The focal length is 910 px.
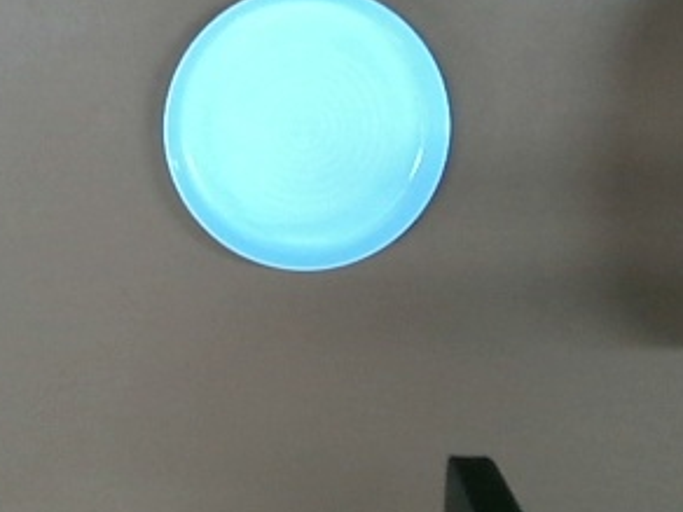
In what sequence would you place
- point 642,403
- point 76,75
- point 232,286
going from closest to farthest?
point 76,75, point 232,286, point 642,403

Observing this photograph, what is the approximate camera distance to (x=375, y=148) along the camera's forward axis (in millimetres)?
605

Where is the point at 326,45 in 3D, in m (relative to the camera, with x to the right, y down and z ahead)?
(-0.010, -0.138, 0.587)

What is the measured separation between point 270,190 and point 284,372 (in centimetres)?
12.7

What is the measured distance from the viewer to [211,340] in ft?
2.04

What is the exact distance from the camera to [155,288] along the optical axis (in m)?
0.61

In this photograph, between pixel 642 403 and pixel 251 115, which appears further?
pixel 642 403

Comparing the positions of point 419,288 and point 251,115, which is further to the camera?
point 419,288

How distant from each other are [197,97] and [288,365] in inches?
7.64

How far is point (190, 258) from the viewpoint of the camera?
0.61m

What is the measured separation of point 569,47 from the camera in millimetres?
616

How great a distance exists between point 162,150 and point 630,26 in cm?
32.3

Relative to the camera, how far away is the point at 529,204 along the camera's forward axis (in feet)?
2.08

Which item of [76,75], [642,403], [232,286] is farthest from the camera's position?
[642,403]

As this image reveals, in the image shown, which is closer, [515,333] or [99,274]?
[99,274]

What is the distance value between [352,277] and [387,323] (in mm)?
41

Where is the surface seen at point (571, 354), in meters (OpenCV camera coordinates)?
(0.157, 0.066, 0.660)

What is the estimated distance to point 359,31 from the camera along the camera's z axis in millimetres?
586

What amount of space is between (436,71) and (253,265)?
0.18 meters

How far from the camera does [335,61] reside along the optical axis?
0.59 meters

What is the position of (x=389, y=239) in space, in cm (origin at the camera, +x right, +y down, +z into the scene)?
(3.0, -1.2, 61.0)

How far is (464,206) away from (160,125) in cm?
21.2

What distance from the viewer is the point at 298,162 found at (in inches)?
23.66
